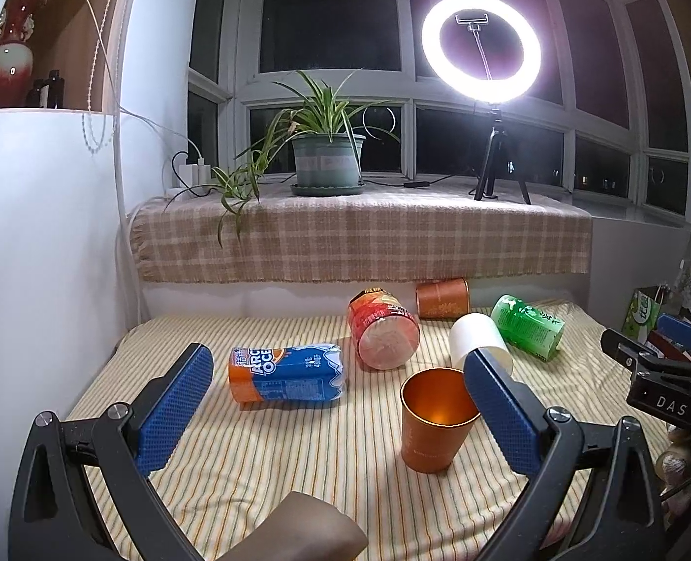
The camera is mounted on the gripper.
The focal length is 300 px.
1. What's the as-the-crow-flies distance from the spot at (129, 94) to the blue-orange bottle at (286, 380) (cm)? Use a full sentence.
The real-world distance between the spot at (129, 94) and the blue-orange bottle at (286, 380) is approximately 59.2 cm.
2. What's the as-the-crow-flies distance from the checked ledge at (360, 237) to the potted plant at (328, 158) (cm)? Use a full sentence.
The real-world distance between the checked ledge at (360, 237) and the potted plant at (328, 158) is approximately 17.1 cm.
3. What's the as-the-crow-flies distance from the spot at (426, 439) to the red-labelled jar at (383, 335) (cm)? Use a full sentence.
The real-world distance between the spot at (426, 439) and the red-labelled jar at (383, 335) is approximately 16.8 cm.
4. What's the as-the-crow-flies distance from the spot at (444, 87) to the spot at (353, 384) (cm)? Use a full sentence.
The real-world distance between the spot at (444, 87) and the spot at (353, 384) is approximately 122.4 cm.
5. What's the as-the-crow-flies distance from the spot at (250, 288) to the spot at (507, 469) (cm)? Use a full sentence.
The real-world distance between the spot at (250, 288) and the spot at (507, 469) is approximately 47.4 cm.
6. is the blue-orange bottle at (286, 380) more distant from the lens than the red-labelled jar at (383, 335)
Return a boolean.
False
